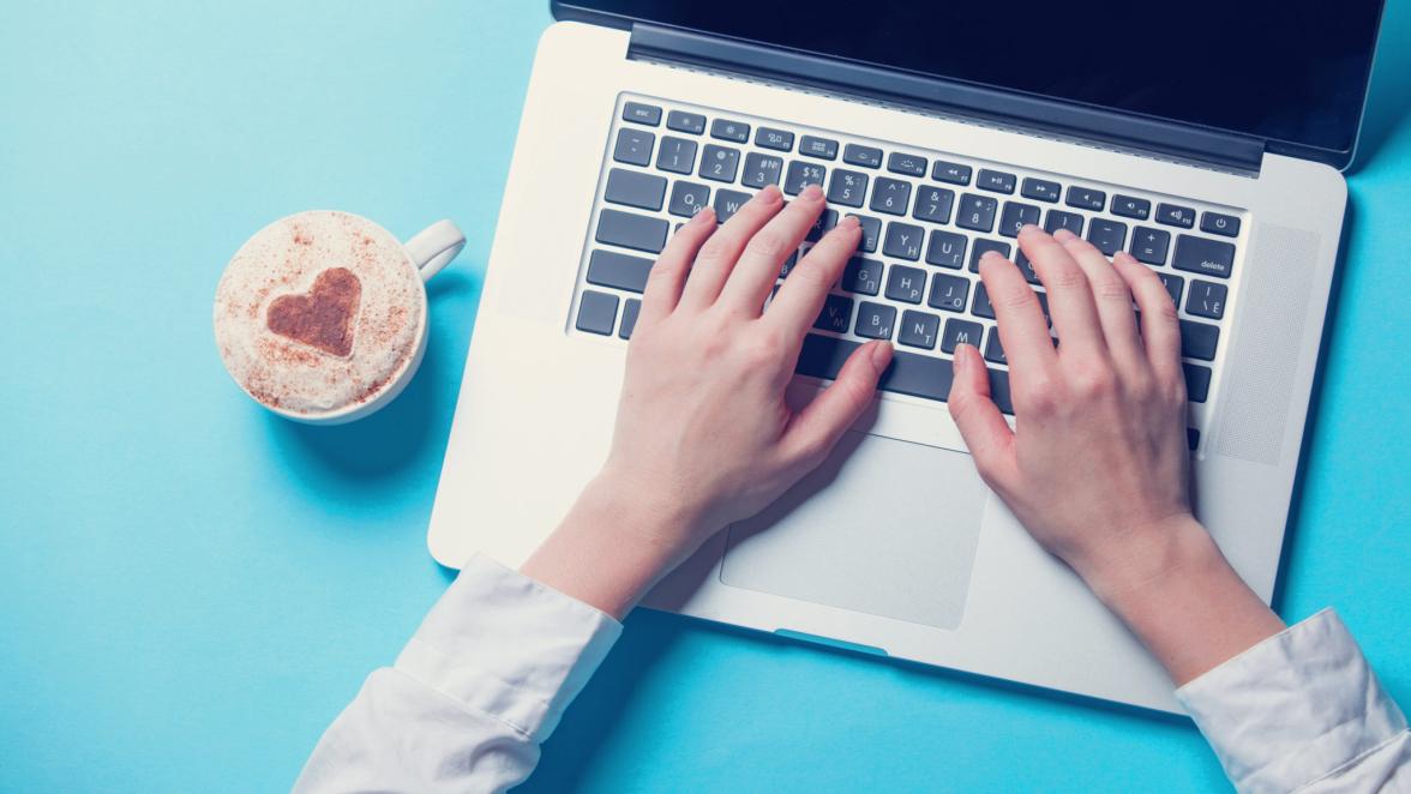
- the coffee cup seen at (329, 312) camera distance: 54.0 centimetres
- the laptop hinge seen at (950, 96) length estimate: 28.2 centimetres
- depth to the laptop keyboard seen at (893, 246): 57.1 centimetres
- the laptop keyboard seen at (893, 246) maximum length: 27.5 centimetres
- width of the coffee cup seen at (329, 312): 8.7 centimetres
